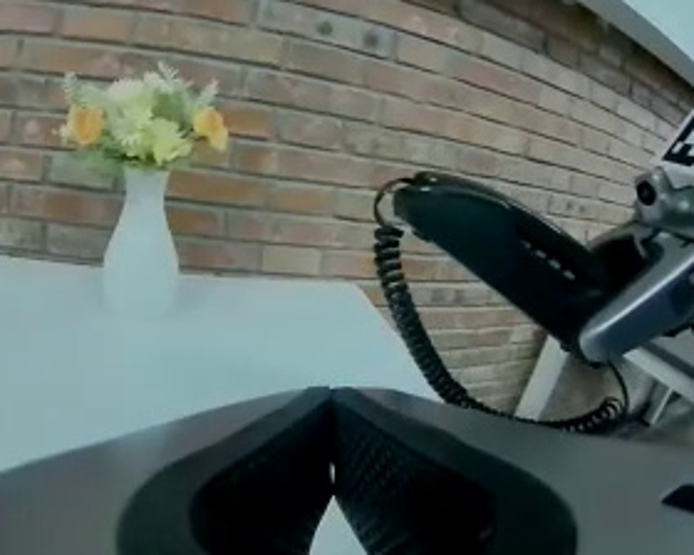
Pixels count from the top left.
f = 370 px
How much farther into the scene does the spot at pixel 496,397 lie than the spot at pixel 63,219? -> 535 millimeters
Distance from camera: which is greater, the spot at pixel 400,122 or the spot at pixel 563,100? -> the spot at pixel 563,100
Please give distance of the spot at pixel 345,159 from the spot at pixel 660,60. -> 1034 millimeters
From where this photo was taken, how far away is the spot at pixel 514,63? -> 653 millimeters
between the spot at pixel 660,60 and the spot at pixel 345,159 which is further from camera -> the spot at pixel 660,60
What is the direct line distance between the spot at pixel 400,122 and the spot at pixel 514,63? -> 296 millimeters
